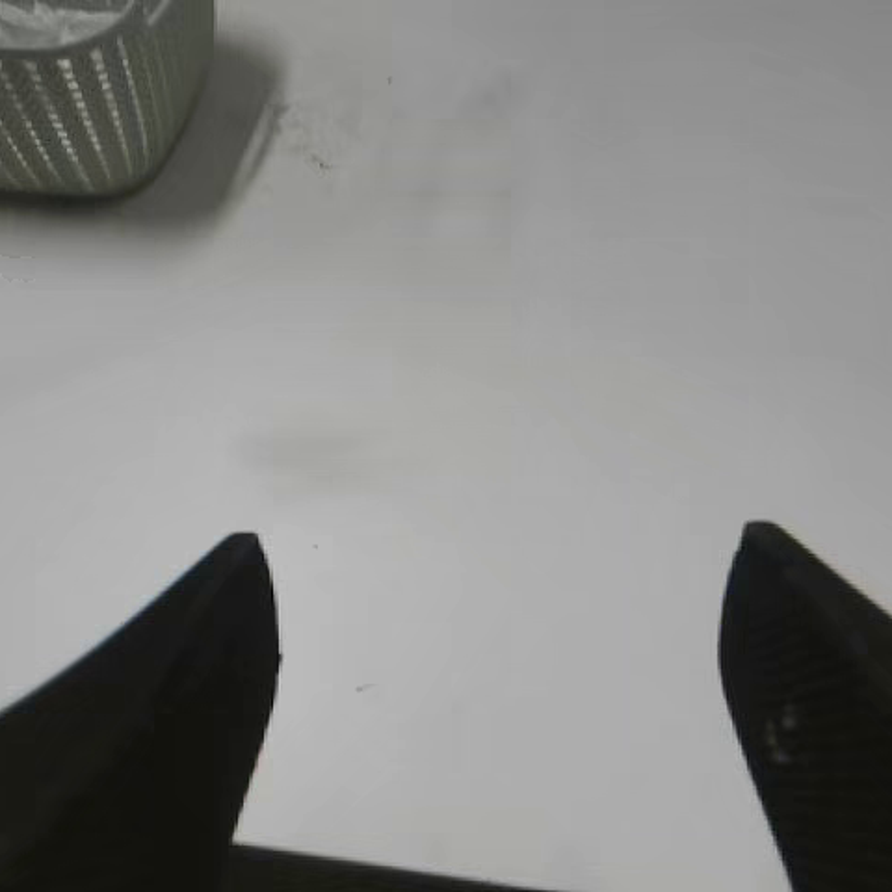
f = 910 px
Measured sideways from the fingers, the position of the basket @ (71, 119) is 0.165 m left.
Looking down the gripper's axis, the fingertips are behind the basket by 0.282 m.
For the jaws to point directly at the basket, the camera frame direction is up.
